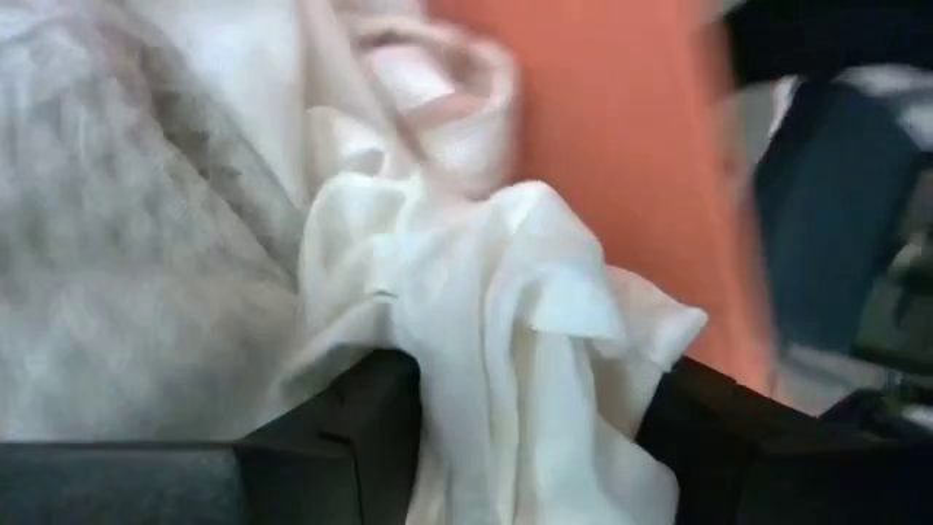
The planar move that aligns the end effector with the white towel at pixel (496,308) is 0.6cm to the left and 2.0cm up.
